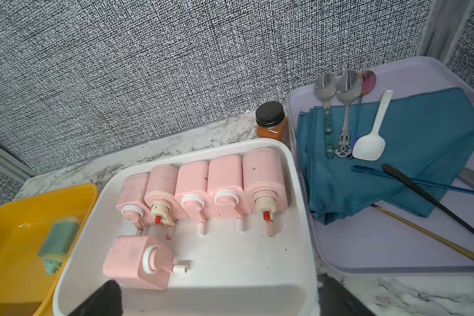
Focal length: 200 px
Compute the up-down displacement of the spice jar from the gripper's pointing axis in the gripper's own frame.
2.3 centimetres up
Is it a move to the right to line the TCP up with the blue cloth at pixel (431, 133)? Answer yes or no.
Yes
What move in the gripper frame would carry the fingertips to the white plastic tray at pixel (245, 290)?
3.5 centimetres to the right, then 16.4 centimetres down, then 12.1 centimetres forward
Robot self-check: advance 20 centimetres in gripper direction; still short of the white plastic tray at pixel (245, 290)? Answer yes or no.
No
